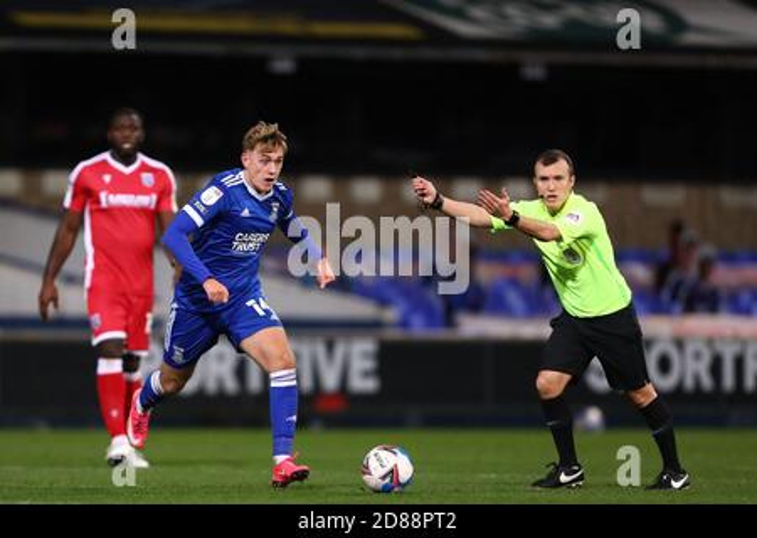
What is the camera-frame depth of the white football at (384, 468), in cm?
1028.9
